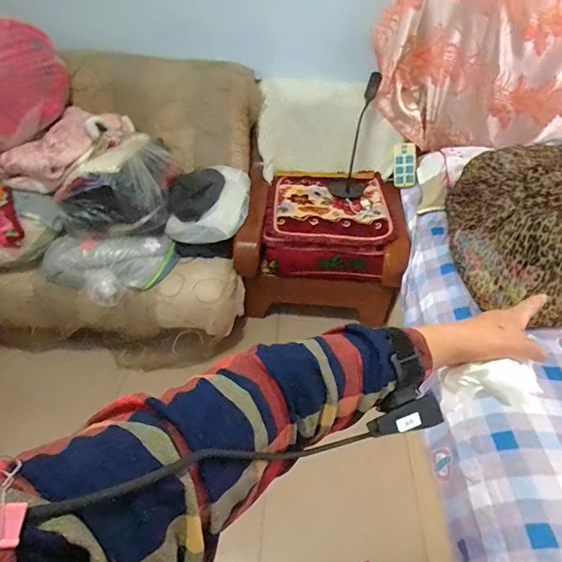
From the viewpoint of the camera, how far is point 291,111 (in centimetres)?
180.0

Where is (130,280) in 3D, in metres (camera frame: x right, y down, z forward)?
(-0.524, -0.001, 1.386)

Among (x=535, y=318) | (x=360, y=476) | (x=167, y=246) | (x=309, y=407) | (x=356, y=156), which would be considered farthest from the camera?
(x=356, y=156)

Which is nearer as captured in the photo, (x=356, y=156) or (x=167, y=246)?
(x=167, y=246)

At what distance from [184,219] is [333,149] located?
828 mm

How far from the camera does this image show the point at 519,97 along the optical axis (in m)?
1.565

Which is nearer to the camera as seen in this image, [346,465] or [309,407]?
[309,407]

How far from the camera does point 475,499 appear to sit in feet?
3.039

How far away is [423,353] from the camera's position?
387 mm

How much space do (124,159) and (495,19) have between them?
1.395 metres

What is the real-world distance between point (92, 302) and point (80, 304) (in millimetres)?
122

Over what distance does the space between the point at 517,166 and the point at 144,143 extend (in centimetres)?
123.9

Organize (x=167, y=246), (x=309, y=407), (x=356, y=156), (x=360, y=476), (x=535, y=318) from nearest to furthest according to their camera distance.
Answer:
(x=309, y=407), (x=535, y=318), (x=360, y=476), (x=167, y=246), (x=356, y=156)

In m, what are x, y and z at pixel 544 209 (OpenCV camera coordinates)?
(0.712, -0.192, 1.076)

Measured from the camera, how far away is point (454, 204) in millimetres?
1428

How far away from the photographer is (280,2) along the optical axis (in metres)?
1.555

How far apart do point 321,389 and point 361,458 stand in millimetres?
1102

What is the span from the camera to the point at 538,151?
1.282 m

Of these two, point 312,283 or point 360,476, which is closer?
point 360,476

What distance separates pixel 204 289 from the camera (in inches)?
58.68

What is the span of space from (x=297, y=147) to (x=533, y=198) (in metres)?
1.075

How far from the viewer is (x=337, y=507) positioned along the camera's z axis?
1258 mm

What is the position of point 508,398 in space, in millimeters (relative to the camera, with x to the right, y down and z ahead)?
(239, 124, 419)
